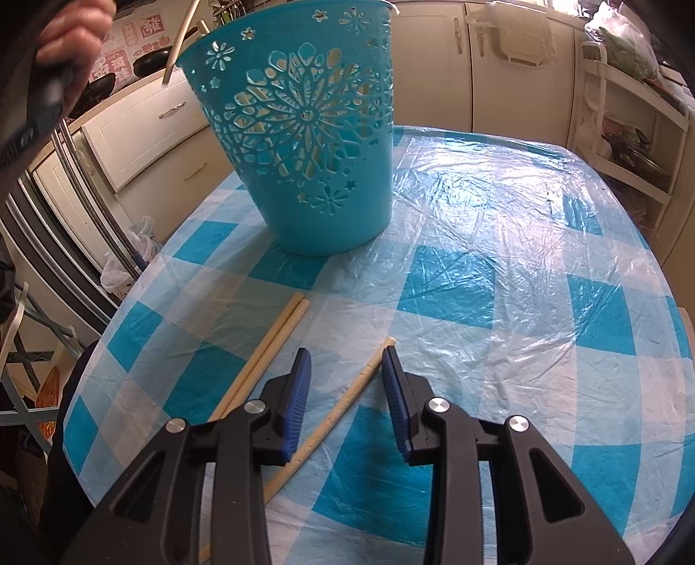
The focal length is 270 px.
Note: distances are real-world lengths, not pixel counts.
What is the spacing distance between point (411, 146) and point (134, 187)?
105.6cm

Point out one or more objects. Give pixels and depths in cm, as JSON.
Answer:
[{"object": "table", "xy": [521, 260], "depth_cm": 15.0}, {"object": "single chopstick", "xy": [347, 393], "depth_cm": 12.0}, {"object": "teal basket", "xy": [303, 144], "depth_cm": 11.7}]

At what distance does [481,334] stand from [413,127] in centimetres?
30.3

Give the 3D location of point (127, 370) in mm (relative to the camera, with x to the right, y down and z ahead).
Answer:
(-169, 61, 146)

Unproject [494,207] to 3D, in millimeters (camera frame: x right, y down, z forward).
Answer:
(120, -68, 186)

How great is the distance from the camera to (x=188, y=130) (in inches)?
33.49

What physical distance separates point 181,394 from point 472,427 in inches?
6.10

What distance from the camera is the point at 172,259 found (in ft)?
0.73

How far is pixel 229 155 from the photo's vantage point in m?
0.14

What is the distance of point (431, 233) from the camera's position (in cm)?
18.0

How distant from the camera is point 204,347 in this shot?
152mm

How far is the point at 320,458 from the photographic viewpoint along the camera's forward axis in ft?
0.33

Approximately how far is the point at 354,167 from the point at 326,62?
6.2 cm

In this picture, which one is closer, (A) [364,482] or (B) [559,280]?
(A) [364,482]

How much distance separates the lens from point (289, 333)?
0.15 meters

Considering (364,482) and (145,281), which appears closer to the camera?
(364,482)

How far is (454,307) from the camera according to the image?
140 mm

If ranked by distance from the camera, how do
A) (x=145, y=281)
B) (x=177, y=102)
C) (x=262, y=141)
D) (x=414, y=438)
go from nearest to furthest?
(x=414, y=438) < (x=262, y=141) < (x=145, y=281) < (x=177, y=102)
